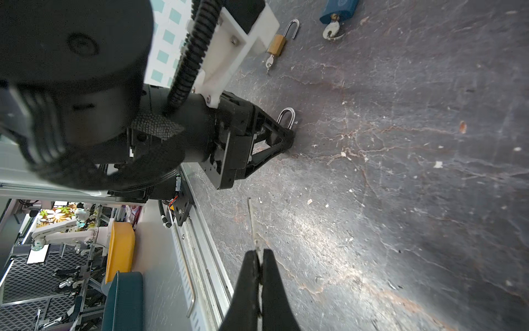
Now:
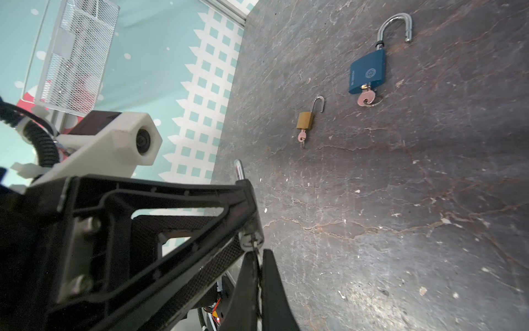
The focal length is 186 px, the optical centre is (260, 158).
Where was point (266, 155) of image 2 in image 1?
[237, 76]
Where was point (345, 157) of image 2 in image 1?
[297, 89]
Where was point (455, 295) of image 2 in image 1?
[327, 206]
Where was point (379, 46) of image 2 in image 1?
out of view
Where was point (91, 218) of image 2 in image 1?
moved
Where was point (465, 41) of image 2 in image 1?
out of view
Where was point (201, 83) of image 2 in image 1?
out of view
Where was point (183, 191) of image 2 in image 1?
moved
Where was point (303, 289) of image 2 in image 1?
[237, 194]
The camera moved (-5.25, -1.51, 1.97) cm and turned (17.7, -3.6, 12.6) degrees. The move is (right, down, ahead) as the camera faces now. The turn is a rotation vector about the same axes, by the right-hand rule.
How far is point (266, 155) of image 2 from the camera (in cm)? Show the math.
Same point in image 1: (237, 76)
Lens distortion: small, but non-square pixels can throw off triangulation
Estimated depth ≈ 37.3 cm
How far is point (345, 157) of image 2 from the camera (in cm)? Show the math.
Same point in image 1: (297, 89)
Lens distortion: small
Corrected for the turn = (297, 89) rotated by (-17.7, 3.6, -12.6) degrees = (297, 141)
Disparity in x = 297 - 345 = -48 px
Pixels from centre = 297 - 260 = 37 px
Depth = (focal length · move right - pixels from centre · move ahead) / disparity = (186 · (-5.25) - 37 · 1.97) / (-48) = (-976.5 - 72.89) / (-48) = -1049.39 / (-48) = 21.9 cm
